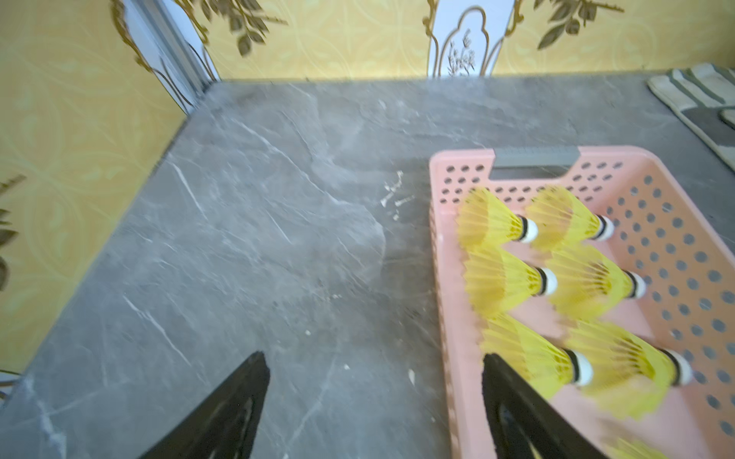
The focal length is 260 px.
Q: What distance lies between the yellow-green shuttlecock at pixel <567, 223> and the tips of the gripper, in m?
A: My estimate: 0.257 m.
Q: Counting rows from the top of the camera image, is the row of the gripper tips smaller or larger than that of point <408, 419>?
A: The row number is smaller for the gripper tips.
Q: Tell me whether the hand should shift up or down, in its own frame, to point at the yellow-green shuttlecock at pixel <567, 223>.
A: Move the gripper down.
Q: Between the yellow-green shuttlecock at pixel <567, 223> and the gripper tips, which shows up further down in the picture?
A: In the picture, the gripper tips appear further down.
